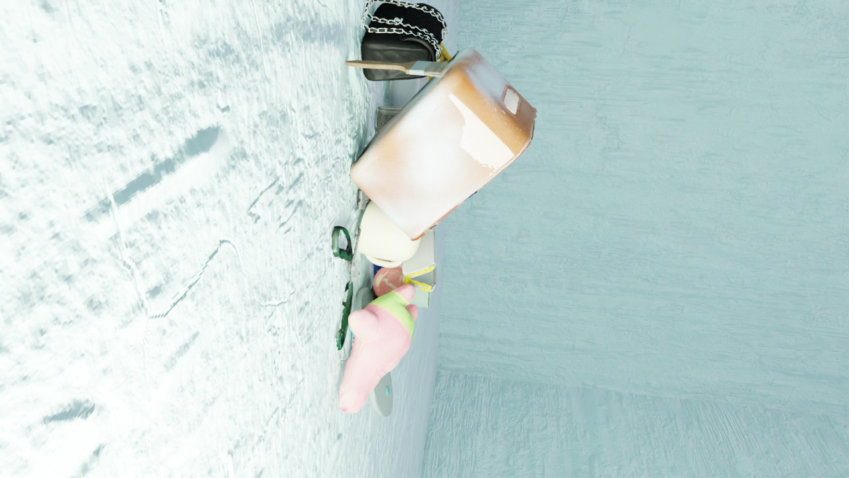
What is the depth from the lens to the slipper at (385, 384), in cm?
112.7
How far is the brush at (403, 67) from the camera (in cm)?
83.5
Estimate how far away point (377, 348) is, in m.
0.968
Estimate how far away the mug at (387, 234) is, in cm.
106.2
